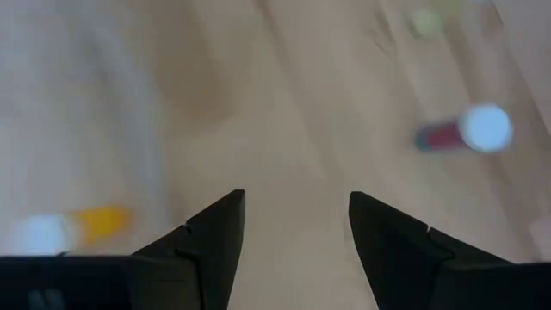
the white cap near [485, 123] width, estimated: 0.028 m
distance from camera to the pale yellow bottle: 0.137 m
